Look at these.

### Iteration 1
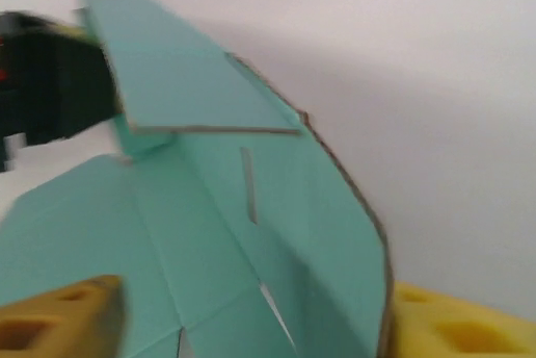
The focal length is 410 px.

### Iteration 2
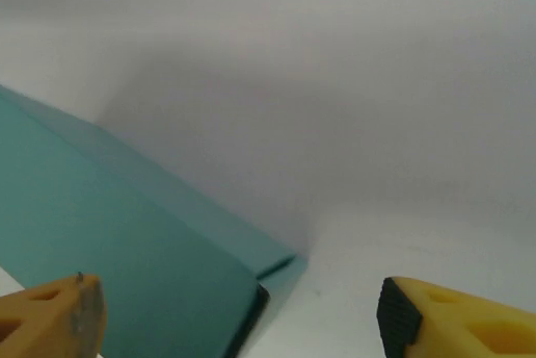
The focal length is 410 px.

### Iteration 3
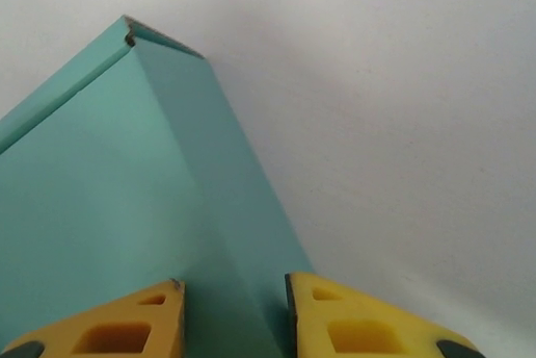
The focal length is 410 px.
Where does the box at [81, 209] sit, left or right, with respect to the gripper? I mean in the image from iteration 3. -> left
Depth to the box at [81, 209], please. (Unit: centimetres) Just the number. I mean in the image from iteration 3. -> 10.3
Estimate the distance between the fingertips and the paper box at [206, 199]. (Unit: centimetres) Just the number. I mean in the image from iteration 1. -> 18.4
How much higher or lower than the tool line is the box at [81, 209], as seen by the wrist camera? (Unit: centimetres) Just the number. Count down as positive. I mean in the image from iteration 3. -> -1.4
